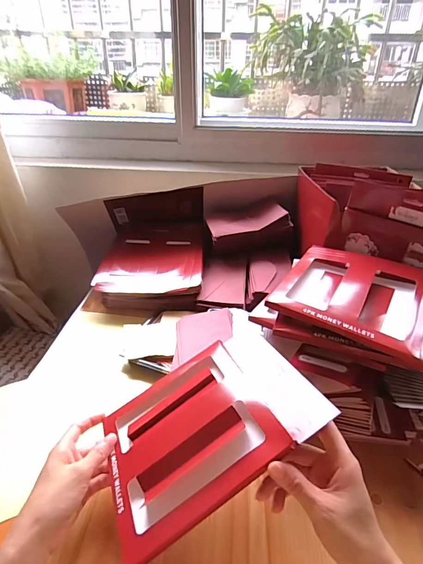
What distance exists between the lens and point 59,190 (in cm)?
97.9

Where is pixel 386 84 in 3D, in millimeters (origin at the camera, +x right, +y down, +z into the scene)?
(640, -723, 1314)

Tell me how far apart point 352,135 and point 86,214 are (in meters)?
0.665

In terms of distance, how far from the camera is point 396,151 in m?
0.885

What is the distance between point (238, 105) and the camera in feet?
4.031

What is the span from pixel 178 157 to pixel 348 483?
835 millimetres

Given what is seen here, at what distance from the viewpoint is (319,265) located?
604 mm

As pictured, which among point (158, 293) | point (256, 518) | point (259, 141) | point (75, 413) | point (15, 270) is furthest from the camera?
point (15, 270)

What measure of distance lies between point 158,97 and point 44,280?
787mm

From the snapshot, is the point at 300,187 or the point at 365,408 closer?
the point at 365,408

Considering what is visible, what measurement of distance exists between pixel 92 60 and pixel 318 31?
0.843 meters

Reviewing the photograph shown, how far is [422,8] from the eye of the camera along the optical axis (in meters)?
1.172

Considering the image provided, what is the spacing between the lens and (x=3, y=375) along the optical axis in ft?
3.076

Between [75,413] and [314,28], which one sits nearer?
[75,413]

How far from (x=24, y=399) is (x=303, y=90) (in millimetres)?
1143

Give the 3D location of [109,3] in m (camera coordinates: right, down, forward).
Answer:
(-0.441, -1.208, 1.559)

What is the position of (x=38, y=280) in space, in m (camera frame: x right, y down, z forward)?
(-0.520, -0.005, 1.082)

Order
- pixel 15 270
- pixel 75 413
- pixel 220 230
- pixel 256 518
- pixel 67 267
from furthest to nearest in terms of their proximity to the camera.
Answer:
1. pixel 67 267
2. pixel 15 270
3. pixel 220 230
4. pixel 75 413
5. pixel 256 518

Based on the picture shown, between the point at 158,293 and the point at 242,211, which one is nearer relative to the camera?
the point at 158,293

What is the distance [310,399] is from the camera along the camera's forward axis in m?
0.371

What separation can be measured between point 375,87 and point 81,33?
1.172m

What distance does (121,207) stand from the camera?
0.874 m

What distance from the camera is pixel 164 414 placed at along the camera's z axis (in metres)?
0.441
